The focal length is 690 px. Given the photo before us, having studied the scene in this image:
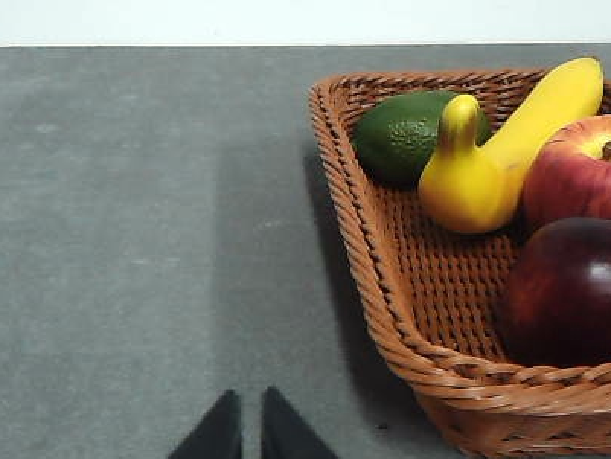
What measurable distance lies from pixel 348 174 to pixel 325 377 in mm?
97

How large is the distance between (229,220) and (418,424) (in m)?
0.182

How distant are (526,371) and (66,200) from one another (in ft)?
1.008

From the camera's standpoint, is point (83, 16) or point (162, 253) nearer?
point (162, 253)

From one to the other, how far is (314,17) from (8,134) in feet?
1.110

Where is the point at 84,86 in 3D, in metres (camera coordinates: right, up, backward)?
(-0.197, 0.128, -0.608)

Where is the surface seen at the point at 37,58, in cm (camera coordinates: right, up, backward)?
(-26.4, 16.9, -67.0)

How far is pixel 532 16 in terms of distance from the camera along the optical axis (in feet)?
2.408

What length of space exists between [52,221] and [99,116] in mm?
167

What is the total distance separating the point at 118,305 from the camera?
337 mm

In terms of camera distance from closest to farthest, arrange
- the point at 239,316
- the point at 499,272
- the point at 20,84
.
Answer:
the point at 239,316 < the point at 499,272 < the point at 20,84

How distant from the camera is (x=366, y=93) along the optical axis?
451 millimetres

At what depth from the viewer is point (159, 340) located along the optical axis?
0.317 meters

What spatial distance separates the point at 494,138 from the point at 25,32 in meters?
0.506

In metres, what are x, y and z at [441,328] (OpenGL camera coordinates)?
(0.061, -0.045, -0.319)

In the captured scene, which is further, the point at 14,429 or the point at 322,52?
the point at 322,52

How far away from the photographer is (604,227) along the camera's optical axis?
277 millimetres

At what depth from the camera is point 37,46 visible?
69.8 cm

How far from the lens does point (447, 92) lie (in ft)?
1.421

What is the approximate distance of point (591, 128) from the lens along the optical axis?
1.143 feet

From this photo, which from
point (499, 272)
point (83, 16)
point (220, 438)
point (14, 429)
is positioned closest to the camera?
point (220, 438)

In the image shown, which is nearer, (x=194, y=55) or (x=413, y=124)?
(x=413, y=124)

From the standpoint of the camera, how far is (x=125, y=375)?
0.296 m
